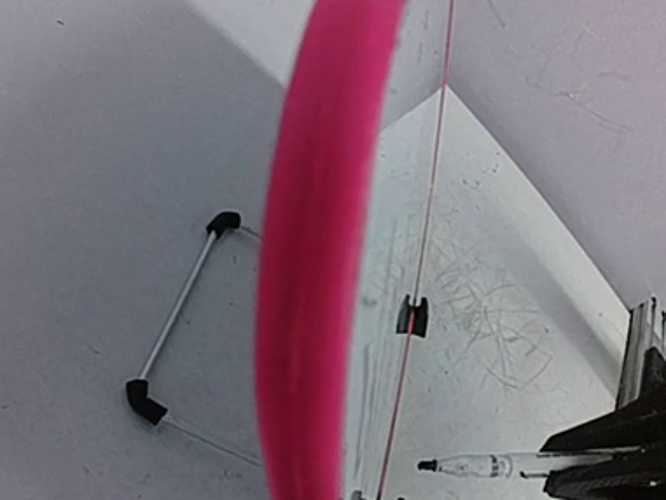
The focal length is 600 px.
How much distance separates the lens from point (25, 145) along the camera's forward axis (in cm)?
32.7

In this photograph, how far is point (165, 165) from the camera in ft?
1.28

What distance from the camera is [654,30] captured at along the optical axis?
630 mm

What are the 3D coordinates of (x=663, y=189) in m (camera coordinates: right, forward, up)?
(0.434, 0.699, 0.083)

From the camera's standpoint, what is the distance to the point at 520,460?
0.20m

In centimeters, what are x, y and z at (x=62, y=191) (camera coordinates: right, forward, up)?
(-16.1, 32.8, 3.6)

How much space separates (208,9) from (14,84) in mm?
233

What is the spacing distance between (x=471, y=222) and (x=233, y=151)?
0.27 meters

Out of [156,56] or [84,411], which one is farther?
[156,56]

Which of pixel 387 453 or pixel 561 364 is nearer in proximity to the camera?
pixel 387 453

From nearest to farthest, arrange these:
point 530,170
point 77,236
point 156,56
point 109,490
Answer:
point 109,490, point 77,236, point 156,56, point 530,170

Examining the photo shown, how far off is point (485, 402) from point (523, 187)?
0.36 metres

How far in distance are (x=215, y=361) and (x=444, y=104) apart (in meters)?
0.50

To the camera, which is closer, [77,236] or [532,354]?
[77,236]

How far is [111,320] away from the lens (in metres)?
0.31

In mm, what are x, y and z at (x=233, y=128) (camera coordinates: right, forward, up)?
(-77, 453, 95)

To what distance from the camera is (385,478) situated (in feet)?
1.17

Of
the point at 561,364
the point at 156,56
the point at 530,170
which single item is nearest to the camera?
the point at 156,56

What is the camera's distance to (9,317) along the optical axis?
0.27 meters

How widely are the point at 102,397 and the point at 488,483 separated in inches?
11.29

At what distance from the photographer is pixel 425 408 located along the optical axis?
415mm

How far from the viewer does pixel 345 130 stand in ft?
0.15

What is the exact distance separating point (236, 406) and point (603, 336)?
50.8 centimetres
